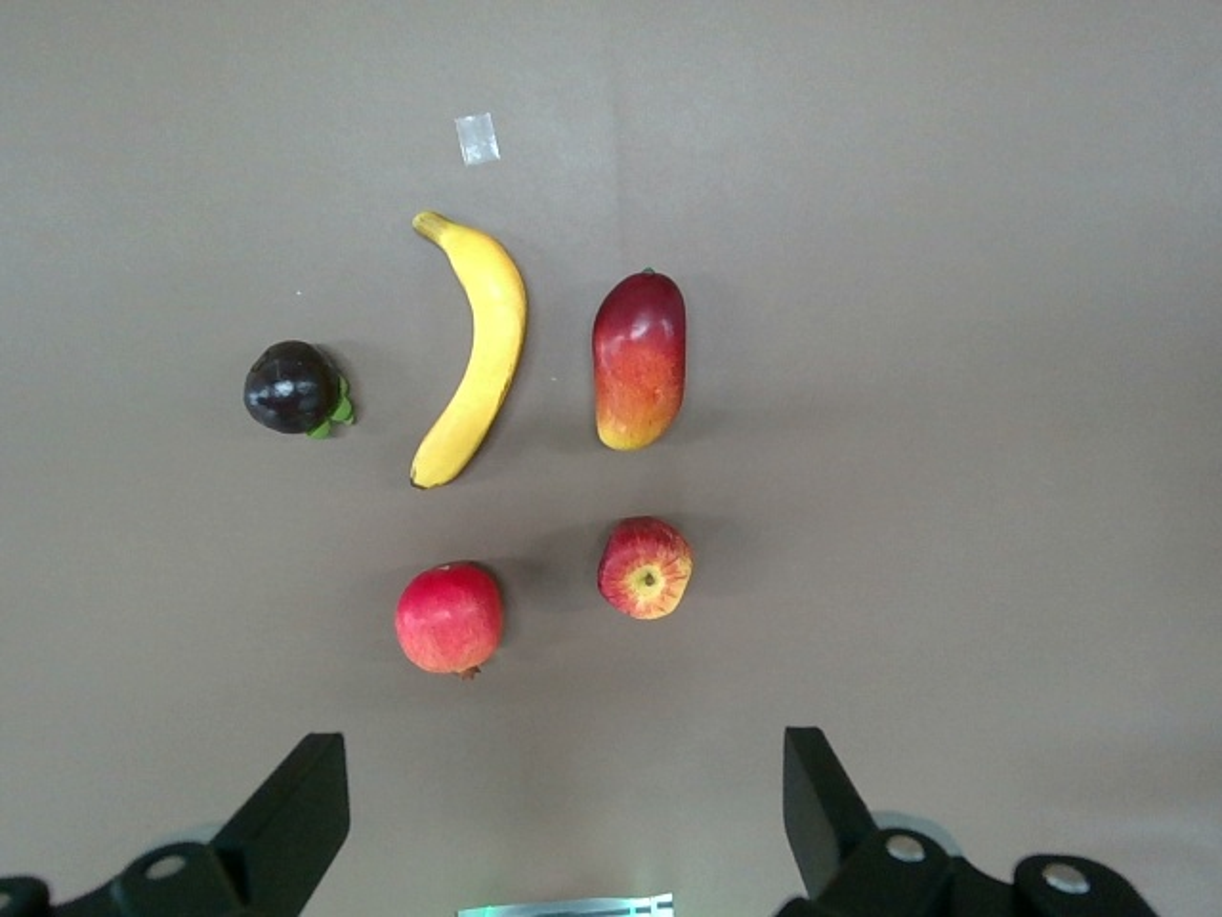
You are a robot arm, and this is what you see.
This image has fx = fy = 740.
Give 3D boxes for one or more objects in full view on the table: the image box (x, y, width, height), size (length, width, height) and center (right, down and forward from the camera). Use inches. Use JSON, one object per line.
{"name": "yellow banana", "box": [411, 212, 116, 277], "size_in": [7.1, 2.9, 1.4], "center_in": [-3.8, -2.8, 20.3]}
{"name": "red apple", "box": [395, 562, 109, 116], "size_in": [2.9, 2.7, 2.6], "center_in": [-4.5, 4.4, 21.6]}
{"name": "red apple", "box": [598, 516, 95, 103], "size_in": [2.6, 2.5, 2.4], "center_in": [0.9, 2.8, 21.5]}

